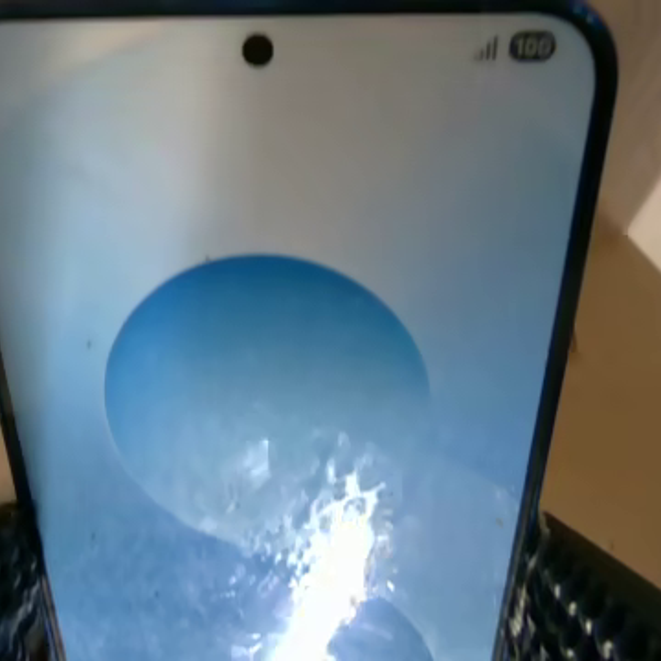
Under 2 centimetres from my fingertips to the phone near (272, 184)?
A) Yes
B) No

B)

